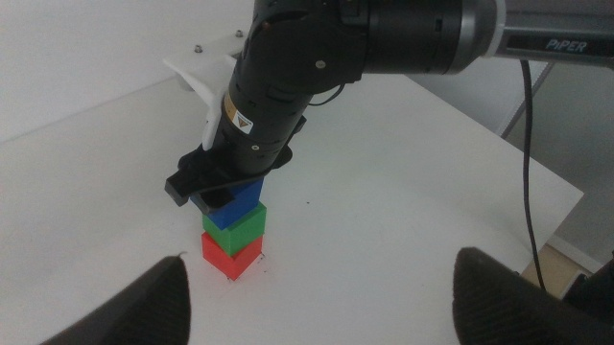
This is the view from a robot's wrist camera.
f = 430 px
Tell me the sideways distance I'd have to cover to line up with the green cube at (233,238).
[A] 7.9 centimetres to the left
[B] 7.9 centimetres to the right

[A] 7.9 centimetres to the left

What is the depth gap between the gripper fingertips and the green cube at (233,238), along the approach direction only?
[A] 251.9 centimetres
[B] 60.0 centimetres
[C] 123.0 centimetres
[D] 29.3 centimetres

[D] 29.3 centimetres

